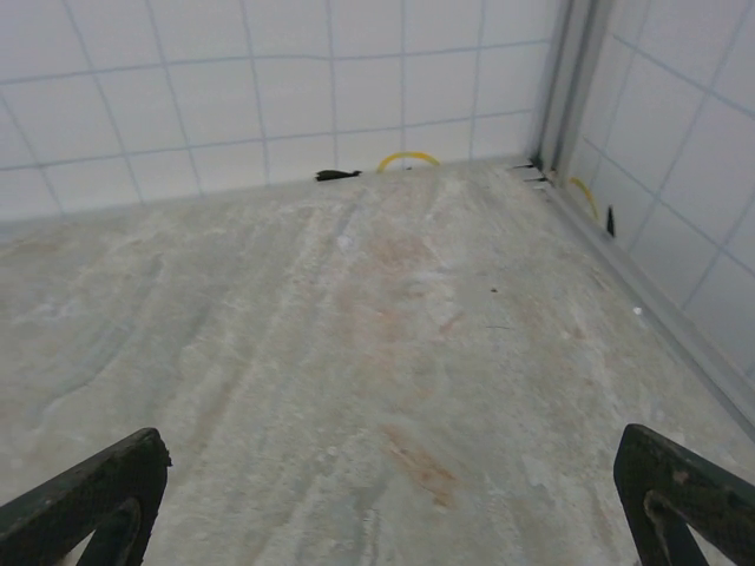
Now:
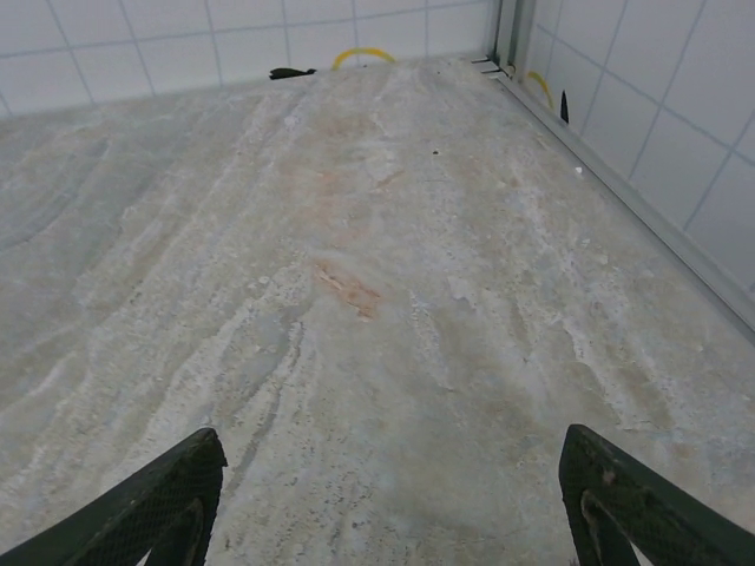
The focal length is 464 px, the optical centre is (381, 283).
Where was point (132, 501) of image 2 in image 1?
on the gripper
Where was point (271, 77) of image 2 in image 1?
[318, 178]
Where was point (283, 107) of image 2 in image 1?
[335, 224]
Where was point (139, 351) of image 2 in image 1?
[210, 541]
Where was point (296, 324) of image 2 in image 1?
[371, 513]
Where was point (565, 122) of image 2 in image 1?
[611, 235]
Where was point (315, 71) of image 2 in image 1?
[360, 173]
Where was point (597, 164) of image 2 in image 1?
[659, 310]
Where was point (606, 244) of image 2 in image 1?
[681, 419]
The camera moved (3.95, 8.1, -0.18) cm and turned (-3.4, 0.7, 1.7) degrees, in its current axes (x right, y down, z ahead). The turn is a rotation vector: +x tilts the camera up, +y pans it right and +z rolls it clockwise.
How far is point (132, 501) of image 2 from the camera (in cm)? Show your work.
In image 1: it moves with the camera, so can't triangulate
Estimated depth ≈ 6.4 cm
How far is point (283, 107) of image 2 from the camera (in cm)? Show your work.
In image 1: (335, 224)
Lens distortion: small
Corrected for the turn = (335, 224) rotated by (3.4, -0.7, -1.7) degrees = (327, 197)
Shift in y = 197 - 107 = 90 px
Pixels from centre = 197 - 283 = -86 px
Depth = (focal length * move down - pixels from centre * move ahead) / shift = (464 * 8.1 - (-86) * (-0.18)) / 90 = (3758.4 - 15.48) / 90 = 3742.92 / 90 = 41.6 cm
